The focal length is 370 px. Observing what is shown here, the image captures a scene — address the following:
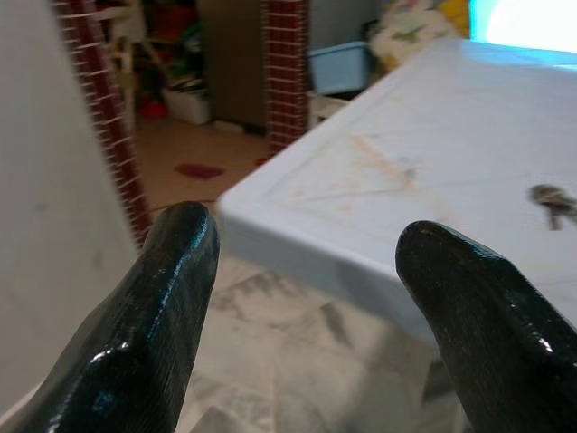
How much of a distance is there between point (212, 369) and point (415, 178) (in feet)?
2.676

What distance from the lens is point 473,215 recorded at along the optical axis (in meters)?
0.261

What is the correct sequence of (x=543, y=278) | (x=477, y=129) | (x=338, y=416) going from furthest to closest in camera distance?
(x=338, y=416)
(x=477, y=129)
(x=543, y=278)

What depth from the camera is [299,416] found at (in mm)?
840

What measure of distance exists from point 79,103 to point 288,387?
80.5cm

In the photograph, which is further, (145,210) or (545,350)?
(145,210)

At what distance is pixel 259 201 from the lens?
0.281 meters

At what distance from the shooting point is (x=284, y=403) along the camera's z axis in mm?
863

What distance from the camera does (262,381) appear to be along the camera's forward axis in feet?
2.972

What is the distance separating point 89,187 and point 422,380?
2.998 ft

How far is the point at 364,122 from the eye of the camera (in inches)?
16.07

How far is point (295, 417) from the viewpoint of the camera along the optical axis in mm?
839

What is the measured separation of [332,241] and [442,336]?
0.158 metres

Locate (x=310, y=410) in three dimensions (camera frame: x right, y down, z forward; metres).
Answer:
(0.051, 0.451, 0.848)

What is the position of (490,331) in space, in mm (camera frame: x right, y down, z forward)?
(37, 21, 66)

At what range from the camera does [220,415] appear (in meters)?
0.847

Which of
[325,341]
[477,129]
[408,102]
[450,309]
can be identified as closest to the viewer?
[450,309]

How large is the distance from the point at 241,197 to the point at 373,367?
79.6 cm

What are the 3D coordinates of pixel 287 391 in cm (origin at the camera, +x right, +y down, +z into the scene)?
(-0.3, 42.4, 88.3)

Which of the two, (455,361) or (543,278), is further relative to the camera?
(543,278)

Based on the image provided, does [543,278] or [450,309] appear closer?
[450,309]

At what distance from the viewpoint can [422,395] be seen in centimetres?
86.5

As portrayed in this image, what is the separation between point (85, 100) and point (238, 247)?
2.274 ft
